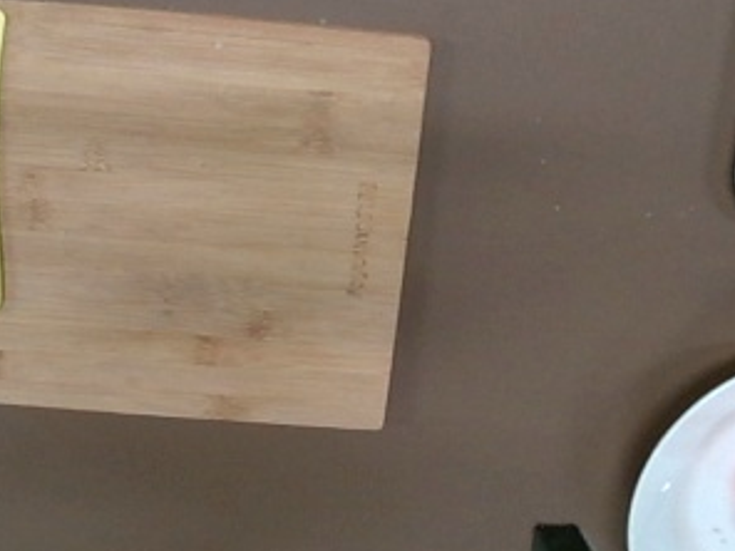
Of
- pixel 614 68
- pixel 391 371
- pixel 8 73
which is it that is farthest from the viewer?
pixel 391 371

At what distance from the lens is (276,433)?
1.970 ft

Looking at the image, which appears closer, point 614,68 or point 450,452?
point 614,68

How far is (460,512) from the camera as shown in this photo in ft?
2.073

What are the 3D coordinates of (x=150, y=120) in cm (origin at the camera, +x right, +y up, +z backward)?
(-11.9, 8.5, -51.6)

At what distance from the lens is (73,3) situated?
19.37 inches

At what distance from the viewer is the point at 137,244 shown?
1.772 feet

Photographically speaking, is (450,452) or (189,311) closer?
(189,311)

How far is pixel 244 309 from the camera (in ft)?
1.833

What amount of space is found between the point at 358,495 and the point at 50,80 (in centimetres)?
31.5

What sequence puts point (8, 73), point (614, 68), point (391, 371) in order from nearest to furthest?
point (8, 73) < point (614, 68) < point (391, 371)

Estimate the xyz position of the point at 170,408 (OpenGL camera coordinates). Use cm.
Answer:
(-11.8, -7.8, -57.6)

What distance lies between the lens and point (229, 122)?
1.709 ft

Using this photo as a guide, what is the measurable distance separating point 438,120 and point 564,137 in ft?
0.245

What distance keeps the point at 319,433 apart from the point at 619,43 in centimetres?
29.2

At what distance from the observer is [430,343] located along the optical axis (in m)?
0.592

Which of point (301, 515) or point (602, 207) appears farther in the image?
point (301, 515)

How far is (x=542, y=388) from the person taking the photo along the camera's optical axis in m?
0.609

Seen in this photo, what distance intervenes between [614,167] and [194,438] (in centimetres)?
29.9

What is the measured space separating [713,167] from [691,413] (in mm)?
150

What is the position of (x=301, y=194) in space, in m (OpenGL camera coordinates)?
(-0.037, 0.046, -0.539)

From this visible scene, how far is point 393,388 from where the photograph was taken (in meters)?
0.599

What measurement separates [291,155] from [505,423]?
0.219 m
